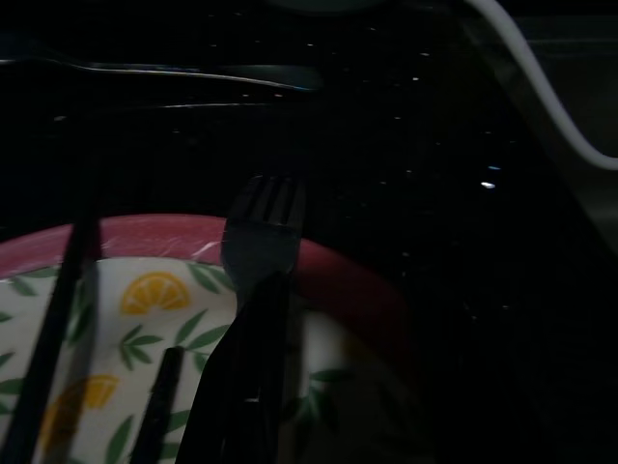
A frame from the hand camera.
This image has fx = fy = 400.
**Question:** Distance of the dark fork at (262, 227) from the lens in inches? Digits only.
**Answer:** 5.1

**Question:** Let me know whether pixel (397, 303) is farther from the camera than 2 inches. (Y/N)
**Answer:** Y

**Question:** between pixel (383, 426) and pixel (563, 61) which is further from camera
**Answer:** pixel (563, 61)

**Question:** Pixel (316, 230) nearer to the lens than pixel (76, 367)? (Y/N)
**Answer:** N

